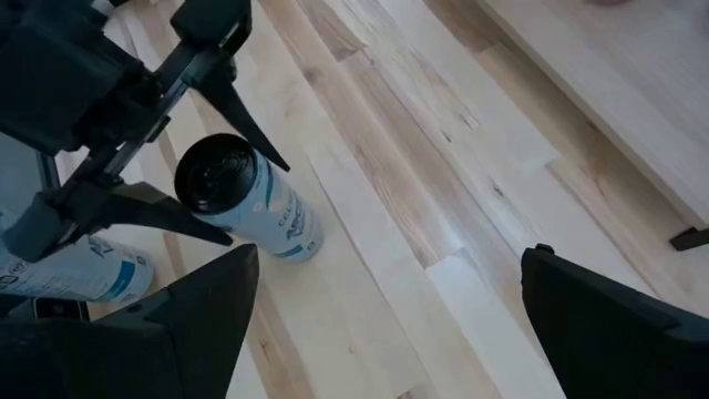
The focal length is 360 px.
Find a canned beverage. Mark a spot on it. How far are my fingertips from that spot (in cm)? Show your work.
Where the fingertips would meet: at (394, 263), depth ≈ 10.9 cm
Canned beverage: at (233, 190), depth ≈ 21.5 cm
Forward = object depth - fingertip depth = 21.5 - 10.9 = 10.6 cm
Right of the fingertips ≈ -8.7 cm
Down from the fingertips ≈ -2.6 cm
Total distance = √(forward² + right² + down²) = √(10.6² + (-8.7)² + (-2.6)²) = 14.0 cm
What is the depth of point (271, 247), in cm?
28.4
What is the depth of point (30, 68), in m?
0.137
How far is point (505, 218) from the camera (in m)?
0.338
